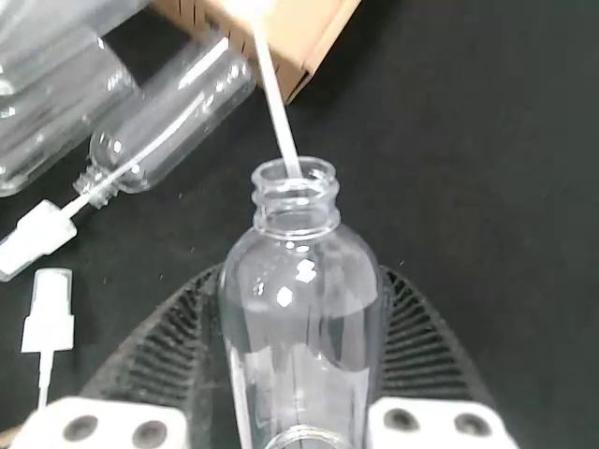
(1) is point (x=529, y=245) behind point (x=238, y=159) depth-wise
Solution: yes
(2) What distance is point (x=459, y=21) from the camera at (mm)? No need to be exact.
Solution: 315mm, roughly.
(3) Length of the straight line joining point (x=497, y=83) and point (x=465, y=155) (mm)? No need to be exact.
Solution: Approximately 63mm.
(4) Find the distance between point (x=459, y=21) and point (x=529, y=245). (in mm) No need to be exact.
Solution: Approximately 174mm.
